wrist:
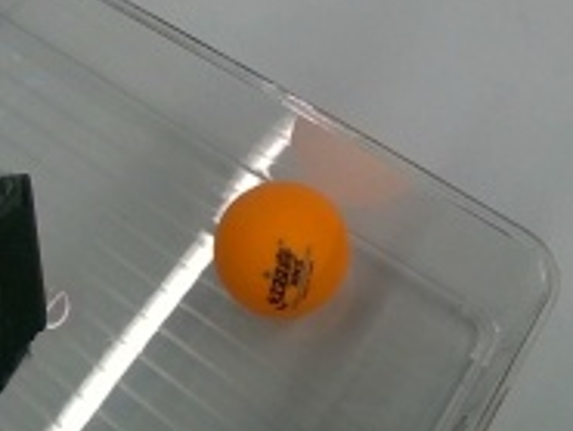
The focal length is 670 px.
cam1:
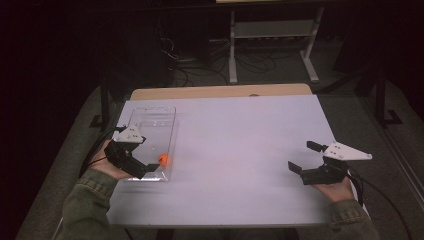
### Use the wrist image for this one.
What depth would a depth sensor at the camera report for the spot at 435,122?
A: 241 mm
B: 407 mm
A

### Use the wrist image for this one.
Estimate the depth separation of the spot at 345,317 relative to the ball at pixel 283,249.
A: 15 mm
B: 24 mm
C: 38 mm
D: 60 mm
C

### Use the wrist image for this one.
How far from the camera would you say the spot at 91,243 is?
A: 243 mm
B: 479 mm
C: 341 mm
A

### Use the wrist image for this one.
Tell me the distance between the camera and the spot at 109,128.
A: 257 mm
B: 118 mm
A

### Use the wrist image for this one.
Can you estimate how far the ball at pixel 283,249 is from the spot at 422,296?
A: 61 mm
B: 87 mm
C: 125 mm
A

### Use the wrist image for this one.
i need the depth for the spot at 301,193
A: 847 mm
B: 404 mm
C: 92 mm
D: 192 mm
D

